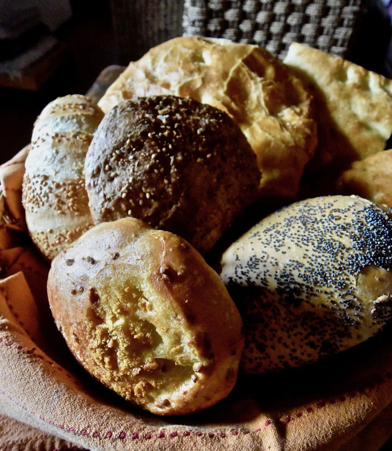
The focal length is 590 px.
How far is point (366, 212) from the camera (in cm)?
24.2
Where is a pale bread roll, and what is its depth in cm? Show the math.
Position in the image: (234, 95)
Edges: (148, 52), (315, 143)
Span in the image = sqrt((315 - 148)^2 + (143 - 52)^2) = 190 px
Physical span ≈ 10.0 cm
Distance = focal length * physical span / span in the image = 590 * 10.0 / 190 = 31.1 cm
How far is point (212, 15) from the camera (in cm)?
35.4
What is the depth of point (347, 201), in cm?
25.2
